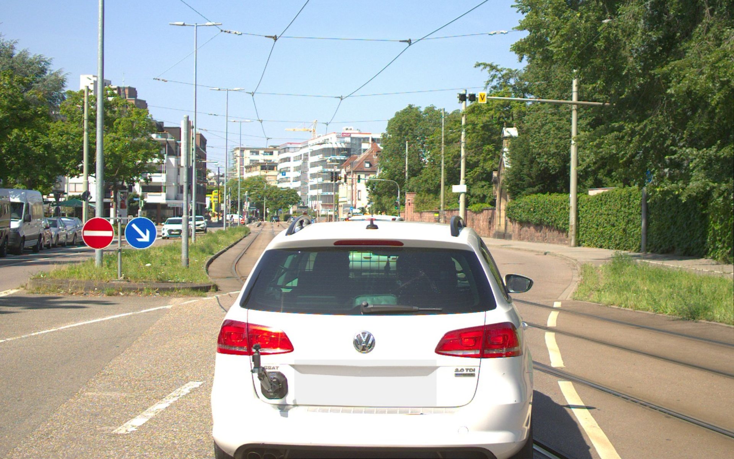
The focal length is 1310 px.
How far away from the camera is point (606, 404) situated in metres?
10.2

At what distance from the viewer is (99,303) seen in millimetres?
20239

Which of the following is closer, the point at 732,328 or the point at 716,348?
the point at 716,348

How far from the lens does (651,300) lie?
2089cm

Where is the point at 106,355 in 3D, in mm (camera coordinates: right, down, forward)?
(-2581, 1303, 13113)

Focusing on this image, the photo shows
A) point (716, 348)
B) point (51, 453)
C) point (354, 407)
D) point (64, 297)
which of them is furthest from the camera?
point (64, 297)

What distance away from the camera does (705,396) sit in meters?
10.9

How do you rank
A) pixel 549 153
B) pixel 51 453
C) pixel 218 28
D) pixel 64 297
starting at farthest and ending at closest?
pixel 549 153 > pixel 218 28 > pixel 64 297 > pixel 51 453

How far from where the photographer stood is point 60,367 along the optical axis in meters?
12.2

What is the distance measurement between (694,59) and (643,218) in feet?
37.3

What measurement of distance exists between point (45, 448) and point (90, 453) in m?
0.28

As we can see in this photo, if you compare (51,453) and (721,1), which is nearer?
(51,453)

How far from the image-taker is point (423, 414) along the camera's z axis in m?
6.11

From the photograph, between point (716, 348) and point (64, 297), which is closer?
point (716, 348)

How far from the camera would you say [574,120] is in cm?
7030

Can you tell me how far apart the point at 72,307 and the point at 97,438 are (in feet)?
38.5

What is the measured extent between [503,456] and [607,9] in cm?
3367

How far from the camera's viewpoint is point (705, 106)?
130ft

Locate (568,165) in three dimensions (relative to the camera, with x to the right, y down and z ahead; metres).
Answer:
(10.95, -3.17, 70.29)

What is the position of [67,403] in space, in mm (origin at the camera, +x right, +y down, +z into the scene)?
(-2263, 1354, 9989)

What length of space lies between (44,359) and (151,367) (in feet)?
4.25

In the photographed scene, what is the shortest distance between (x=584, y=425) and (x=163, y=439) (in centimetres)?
301

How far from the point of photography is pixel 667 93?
3959 centimetres
